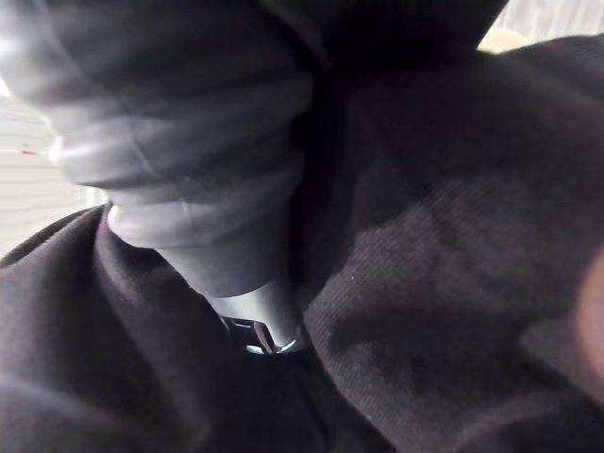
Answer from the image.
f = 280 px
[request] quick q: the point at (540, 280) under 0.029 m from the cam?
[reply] no
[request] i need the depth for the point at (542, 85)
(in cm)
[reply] 6.5 cm
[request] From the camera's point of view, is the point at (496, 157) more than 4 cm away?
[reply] yes
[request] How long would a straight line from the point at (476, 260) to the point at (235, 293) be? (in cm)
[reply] 5.4 cm
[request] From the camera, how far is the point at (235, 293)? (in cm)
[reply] 6.7 cm
